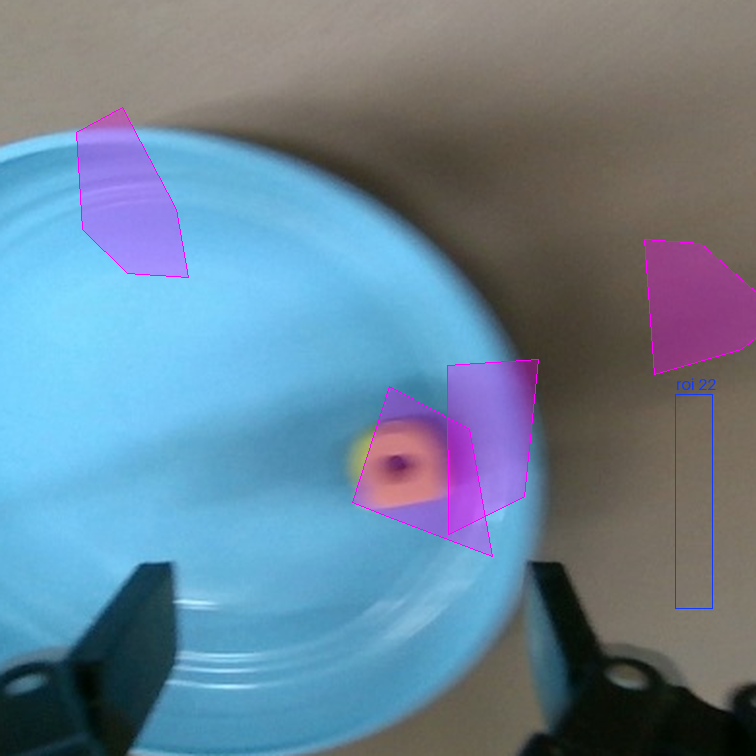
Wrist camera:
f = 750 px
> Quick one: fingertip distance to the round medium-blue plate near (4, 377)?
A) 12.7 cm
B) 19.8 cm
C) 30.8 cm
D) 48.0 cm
A
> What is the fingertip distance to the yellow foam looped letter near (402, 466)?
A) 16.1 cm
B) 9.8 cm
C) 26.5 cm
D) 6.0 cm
D
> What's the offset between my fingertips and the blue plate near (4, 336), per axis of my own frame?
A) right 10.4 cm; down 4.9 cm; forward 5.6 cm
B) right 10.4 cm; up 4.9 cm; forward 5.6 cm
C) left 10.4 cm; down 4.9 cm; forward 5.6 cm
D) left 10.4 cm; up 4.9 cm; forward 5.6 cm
D
